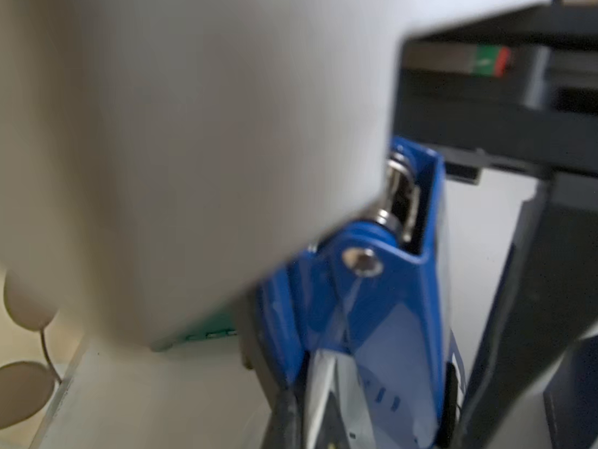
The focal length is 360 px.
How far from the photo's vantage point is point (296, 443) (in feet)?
0.252

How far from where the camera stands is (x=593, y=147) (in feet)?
0.194

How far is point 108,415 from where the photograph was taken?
0.417 m

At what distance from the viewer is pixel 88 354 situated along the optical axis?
472 millimetres

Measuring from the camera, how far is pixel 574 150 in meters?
0.060

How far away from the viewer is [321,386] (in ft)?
0.298

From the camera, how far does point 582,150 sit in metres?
0.060

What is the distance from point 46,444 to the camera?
42.2 centimetres

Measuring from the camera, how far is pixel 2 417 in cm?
42.2

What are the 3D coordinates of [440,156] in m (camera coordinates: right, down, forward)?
(0.032, -0.014, 0.080)
